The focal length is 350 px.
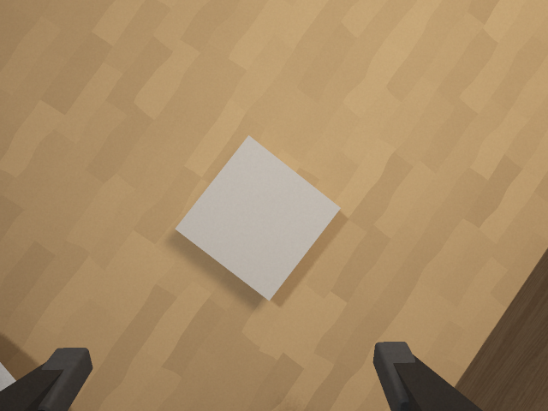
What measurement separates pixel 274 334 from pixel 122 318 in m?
0.082

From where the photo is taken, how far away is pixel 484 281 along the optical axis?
197mm

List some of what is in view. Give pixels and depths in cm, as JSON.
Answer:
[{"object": "tile", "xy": [258, 217], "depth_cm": 18.0}]

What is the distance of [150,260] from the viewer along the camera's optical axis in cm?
18.6

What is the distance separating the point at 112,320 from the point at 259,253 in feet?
0.283

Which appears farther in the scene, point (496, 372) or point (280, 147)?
point (496, 372)

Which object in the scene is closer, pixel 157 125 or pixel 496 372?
pixel 157 125

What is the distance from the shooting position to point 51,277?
0.183m

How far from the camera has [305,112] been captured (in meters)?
0.191

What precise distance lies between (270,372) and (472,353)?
0.115m

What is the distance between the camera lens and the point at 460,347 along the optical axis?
0.196 m

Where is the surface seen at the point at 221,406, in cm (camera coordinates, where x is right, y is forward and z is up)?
(-2.9, 18.9, -10.9)

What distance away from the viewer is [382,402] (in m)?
0.194

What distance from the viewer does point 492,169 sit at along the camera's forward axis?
0.197m

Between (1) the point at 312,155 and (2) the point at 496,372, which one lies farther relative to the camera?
(2) the point at 496,372

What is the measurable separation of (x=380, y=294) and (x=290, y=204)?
72 mm

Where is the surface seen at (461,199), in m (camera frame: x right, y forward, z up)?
(0.106, 0.196, 0.004)

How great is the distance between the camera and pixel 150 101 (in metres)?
0.186
